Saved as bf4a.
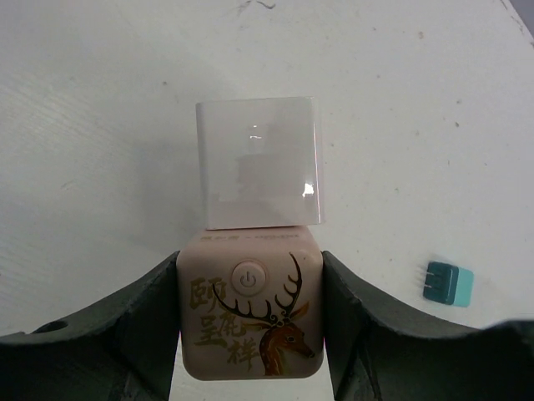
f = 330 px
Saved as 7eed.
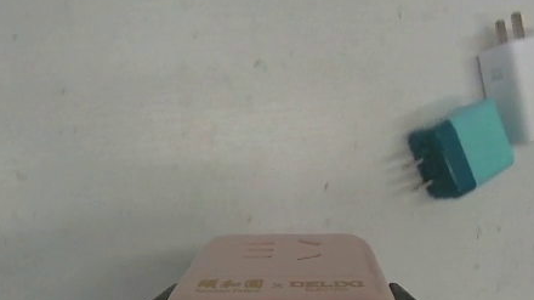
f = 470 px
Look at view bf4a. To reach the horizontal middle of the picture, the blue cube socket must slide left.
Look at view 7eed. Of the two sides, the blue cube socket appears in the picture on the right.
